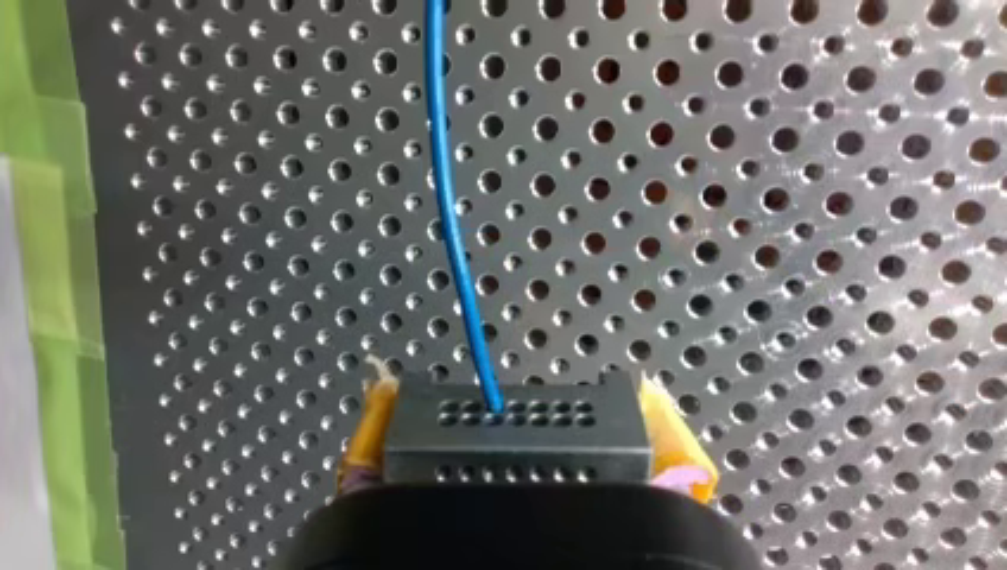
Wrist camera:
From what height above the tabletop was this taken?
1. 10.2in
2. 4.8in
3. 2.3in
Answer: 1
